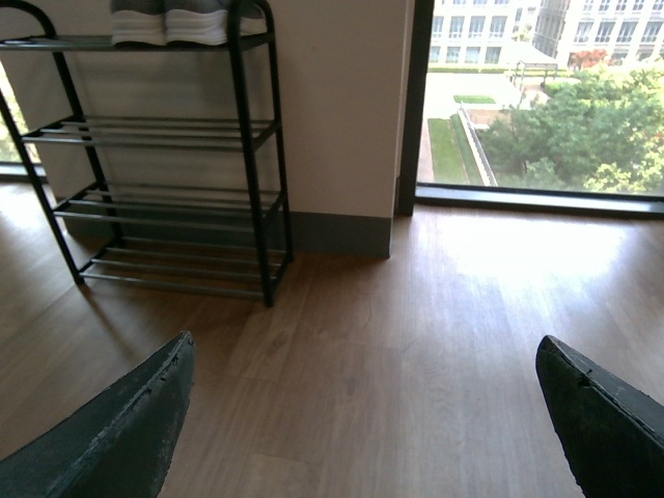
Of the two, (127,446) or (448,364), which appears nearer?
(127,446)

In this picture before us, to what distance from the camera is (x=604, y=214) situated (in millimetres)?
1241

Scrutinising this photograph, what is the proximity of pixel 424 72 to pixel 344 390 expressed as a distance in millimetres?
853

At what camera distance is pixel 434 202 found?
4.246ft

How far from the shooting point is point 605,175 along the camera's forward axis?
127.5 cm

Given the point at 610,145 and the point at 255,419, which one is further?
the point at 610,145

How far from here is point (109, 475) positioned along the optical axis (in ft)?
0.221

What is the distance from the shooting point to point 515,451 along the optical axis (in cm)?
61.0

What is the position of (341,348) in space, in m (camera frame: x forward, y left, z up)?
(0.788, -0.019, -0.180)

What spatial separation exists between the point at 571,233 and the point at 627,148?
35.3 cm

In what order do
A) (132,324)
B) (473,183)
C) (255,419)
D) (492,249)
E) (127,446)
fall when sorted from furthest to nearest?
(473,183), (492,249), (132,324), (255,419), (127,446)

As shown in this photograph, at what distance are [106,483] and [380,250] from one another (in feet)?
3.340

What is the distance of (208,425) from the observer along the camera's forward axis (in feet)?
2.153

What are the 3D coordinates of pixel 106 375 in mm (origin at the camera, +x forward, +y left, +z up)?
(742, 409, -220)

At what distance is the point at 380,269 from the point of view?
1.001m

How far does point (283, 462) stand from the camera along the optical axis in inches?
23.85

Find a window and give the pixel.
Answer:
(540, 93)

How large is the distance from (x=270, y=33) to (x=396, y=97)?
28.4 cm
